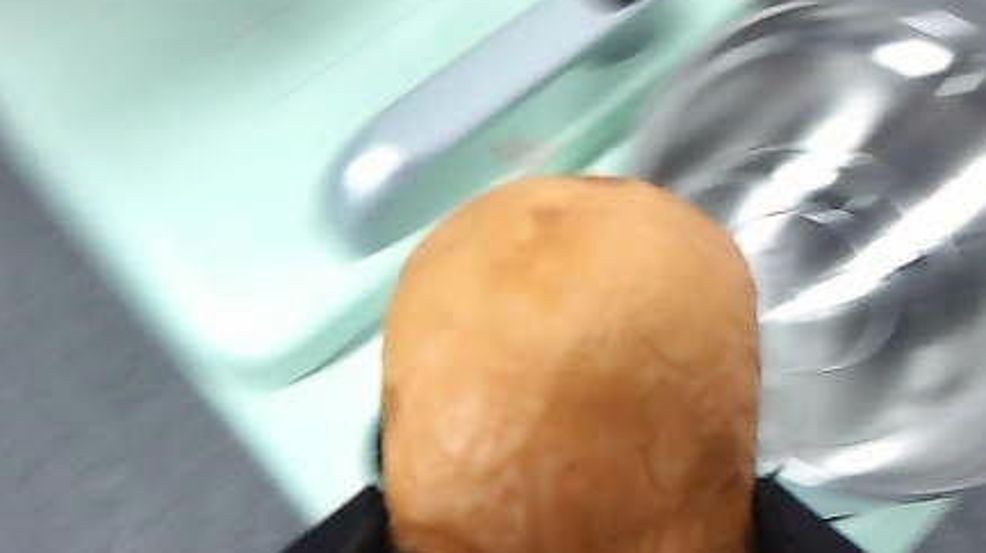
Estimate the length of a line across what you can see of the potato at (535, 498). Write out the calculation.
Real size ≈ 4.1 cm
Opposite edges: (385, 498), (752, 498)
Size in pixels = 752 − 385 = 367 px
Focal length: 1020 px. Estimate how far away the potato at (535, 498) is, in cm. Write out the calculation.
Depth = focal length × real size ÷ size in pixels = 1020 × 4.1 ÷ 367 = 11.4 cm
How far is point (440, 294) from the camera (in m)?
0.12
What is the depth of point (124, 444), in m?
0.38
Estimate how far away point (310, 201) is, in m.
0.33
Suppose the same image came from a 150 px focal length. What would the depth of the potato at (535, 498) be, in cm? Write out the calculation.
Depth = focal length × real size ÷ size in pixels = 150 × 4.1 ÷ 367 = 1.7 cm
